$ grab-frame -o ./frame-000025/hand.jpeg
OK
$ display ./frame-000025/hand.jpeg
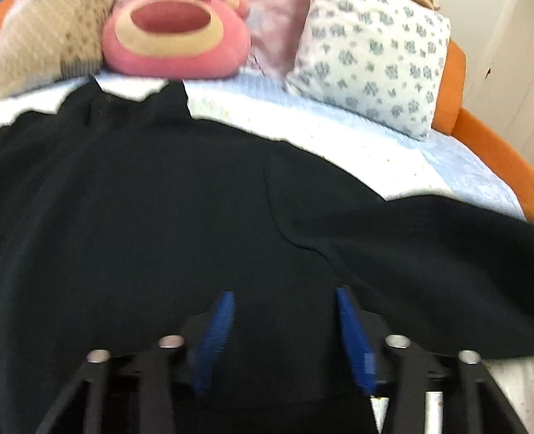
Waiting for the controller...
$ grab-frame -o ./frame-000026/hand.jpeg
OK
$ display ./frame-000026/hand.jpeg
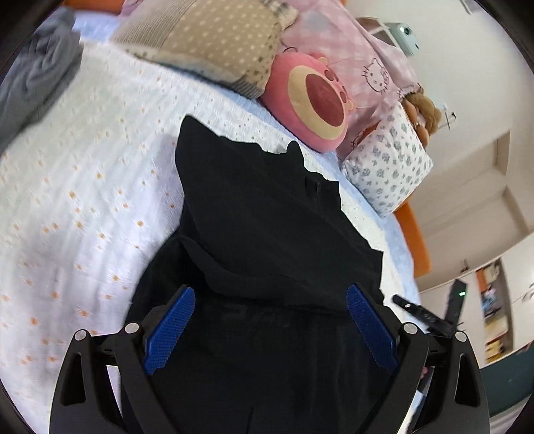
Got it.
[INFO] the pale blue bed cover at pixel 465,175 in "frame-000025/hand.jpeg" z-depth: 47.2 cm
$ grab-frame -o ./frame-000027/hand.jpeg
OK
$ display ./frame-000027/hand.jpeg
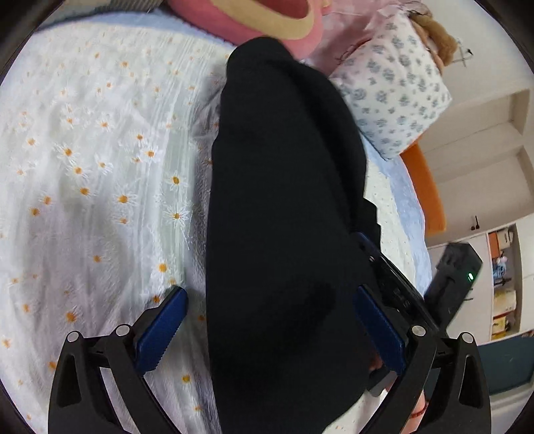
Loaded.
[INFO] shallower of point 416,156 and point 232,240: Point 232,240
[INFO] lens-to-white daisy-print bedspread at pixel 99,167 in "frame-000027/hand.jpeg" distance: 8.8 cm
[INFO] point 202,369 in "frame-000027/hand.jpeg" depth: 9.8 cm
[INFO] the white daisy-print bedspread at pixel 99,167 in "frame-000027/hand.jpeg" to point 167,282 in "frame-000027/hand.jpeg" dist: 8.2 cm
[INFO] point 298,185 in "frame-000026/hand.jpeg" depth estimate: 35.5 cm
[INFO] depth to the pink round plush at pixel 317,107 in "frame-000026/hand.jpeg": 45.9 cm
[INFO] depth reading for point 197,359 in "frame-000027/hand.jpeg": 9.8 cm
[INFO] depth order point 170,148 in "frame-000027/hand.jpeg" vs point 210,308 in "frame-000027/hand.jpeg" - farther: Point 170,148 in "frame-000027/hand.jpeg"
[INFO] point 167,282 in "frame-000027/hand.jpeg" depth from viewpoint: 10.2 cm
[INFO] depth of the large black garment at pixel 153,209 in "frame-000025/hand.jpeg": 15.8 cm
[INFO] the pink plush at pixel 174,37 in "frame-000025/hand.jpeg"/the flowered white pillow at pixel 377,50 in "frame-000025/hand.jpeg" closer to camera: The pink plush
